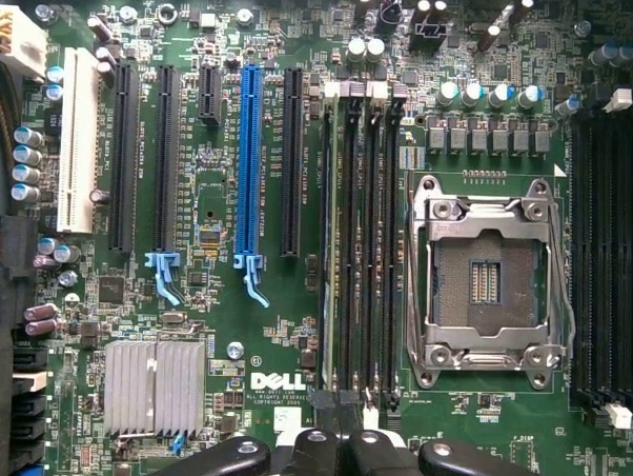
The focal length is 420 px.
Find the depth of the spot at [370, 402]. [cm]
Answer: 19.5 centimetres
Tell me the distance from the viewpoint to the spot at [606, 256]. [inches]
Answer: 8.0 inches
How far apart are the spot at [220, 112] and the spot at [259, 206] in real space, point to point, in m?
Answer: 0.051 metres
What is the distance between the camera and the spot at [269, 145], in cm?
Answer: 20.7 centimetres
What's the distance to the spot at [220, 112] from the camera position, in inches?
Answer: 8.1 inches
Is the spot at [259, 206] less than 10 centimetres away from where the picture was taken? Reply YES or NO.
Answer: NO
